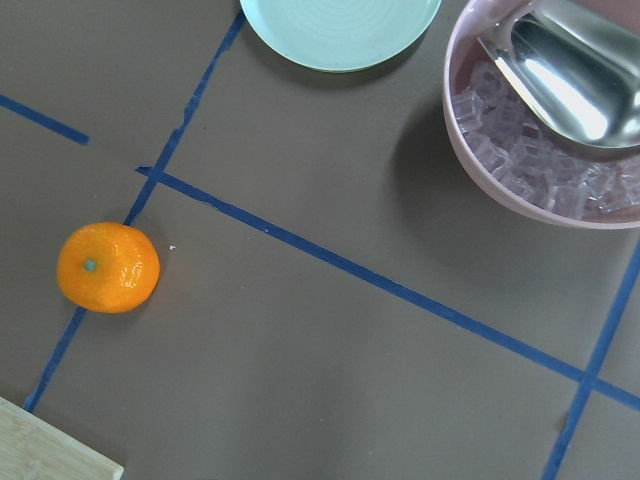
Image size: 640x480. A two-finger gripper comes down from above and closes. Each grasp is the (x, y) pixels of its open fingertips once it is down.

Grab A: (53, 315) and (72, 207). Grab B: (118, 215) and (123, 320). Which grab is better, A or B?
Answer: B

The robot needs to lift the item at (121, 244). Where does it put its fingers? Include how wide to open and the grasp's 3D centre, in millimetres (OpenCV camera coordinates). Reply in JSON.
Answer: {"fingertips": [[102, 323], [124, 213]], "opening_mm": 90, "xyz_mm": [-169, 24, 377]}

